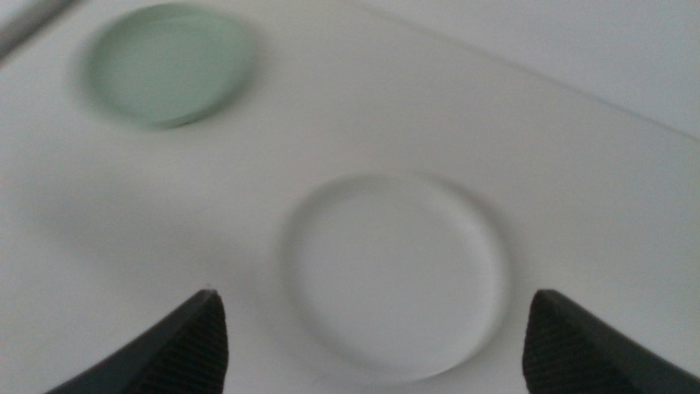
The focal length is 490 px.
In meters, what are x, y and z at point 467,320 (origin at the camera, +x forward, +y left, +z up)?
(0.379, -0.095, -0.092)

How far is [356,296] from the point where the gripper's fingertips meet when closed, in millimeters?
280

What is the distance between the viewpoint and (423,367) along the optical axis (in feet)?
1.18

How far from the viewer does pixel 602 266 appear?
401mm

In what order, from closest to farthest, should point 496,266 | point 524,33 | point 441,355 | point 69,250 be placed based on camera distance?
1. point 441,355
2. point 496,266
3. point 69,250
4. point 524,33

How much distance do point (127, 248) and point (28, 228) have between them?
3.91 inches

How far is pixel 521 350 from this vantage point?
1.210 ft

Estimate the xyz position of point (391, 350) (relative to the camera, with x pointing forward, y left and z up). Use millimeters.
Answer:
(370, -36, -113)

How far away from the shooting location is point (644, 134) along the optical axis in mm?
465

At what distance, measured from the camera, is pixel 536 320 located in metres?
0.11

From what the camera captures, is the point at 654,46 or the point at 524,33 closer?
the point at 654,46

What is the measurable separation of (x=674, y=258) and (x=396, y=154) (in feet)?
0.80

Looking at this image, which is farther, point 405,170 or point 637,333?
point 405,170

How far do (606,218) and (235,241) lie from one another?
318 millimetres

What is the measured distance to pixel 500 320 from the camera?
38.2 cm

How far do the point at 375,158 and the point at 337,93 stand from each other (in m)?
0.09

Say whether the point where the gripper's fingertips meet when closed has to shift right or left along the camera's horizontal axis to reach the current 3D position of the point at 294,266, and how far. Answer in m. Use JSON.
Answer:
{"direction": "left", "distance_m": 0.047}

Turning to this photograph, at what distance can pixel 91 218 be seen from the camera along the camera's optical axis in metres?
0.45

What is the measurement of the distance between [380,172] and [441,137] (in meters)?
0.07

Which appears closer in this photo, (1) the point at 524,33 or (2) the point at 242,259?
(2) the point at 242,259

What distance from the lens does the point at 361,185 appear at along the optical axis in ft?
1.48

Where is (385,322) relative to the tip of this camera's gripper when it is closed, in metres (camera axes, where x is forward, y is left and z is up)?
(0.263, -0.026, -0.063)

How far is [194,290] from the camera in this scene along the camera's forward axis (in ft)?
1.34

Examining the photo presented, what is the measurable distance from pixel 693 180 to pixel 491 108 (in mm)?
186

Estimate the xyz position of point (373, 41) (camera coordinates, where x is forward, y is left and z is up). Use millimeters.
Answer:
(551, -34, 176)

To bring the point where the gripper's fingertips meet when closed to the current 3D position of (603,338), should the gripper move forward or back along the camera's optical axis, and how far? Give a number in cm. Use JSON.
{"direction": "back", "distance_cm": 2.7}

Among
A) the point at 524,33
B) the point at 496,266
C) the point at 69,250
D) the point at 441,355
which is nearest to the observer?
the point at 441,355
